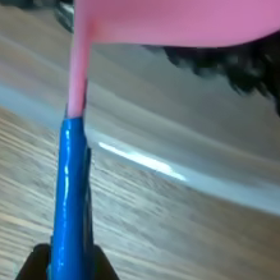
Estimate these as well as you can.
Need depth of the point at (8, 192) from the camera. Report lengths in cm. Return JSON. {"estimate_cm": 18.7}
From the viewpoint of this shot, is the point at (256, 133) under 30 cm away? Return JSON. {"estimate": true}
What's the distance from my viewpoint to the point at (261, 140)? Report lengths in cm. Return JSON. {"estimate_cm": 19.9}
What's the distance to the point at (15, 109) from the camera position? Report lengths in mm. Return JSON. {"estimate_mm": 161}
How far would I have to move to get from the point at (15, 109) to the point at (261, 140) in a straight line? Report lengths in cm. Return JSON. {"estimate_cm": 11.1}
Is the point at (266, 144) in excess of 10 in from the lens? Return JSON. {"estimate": false}
